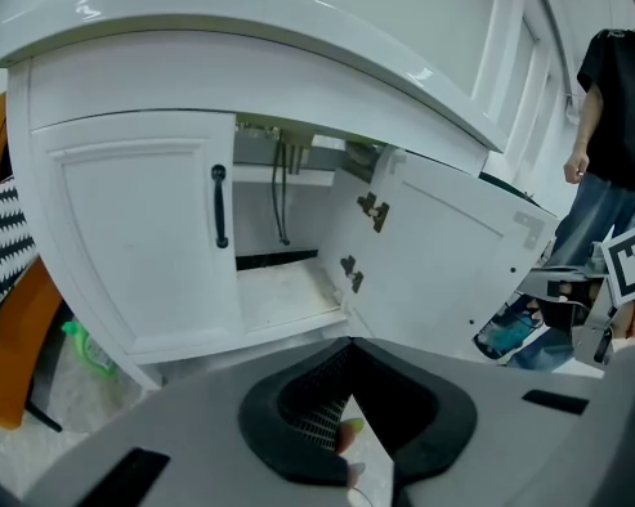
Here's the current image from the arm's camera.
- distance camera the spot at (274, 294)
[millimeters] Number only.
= 569
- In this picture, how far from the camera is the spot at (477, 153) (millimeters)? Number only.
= 389
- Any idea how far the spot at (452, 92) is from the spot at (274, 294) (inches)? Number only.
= 25.1
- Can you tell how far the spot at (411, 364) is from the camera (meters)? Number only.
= 0.068
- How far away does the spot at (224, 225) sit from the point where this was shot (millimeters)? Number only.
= 264
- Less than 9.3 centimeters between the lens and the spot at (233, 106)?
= no
